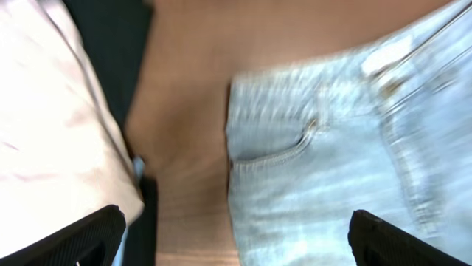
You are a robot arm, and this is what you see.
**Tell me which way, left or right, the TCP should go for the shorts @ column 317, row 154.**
right

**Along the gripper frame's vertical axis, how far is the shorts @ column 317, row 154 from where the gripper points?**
0.078 m down

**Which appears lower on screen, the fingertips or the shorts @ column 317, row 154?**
the fingertips

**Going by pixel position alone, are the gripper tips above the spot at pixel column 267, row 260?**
yes

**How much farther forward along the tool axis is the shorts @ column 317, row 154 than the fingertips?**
about 0.179 m

